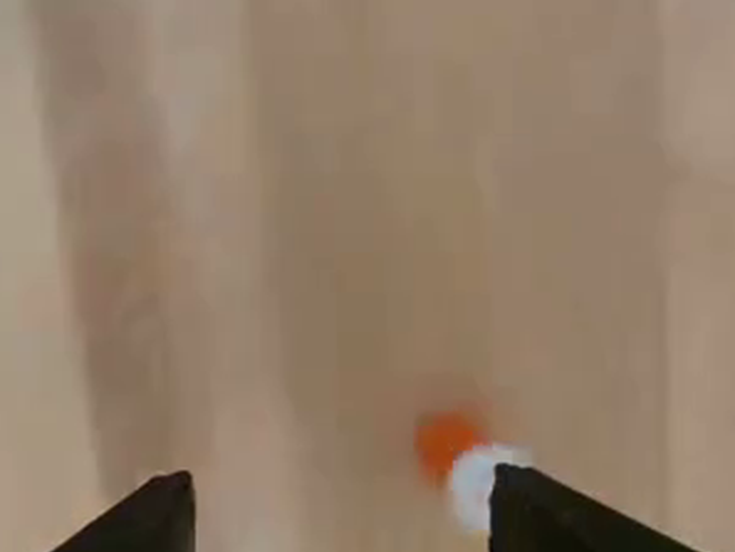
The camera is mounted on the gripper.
30 centimetres: is the point at (x=704, y=330) farther than that from the camera? (Y/N)
Answer:
N
In this picture, how far from the camera is the point at (x=80, y=152)?
Answer:
about 17.9 centimetres
How far into the scene is the point at (x=332, y=357), counting from the camera?
Answer:
about 19.8 centimetres
What's the straight distance from the point at (x=590, y=216) over to the point at (x=110, y=439)?
Answer:
about 13.1 centimetres
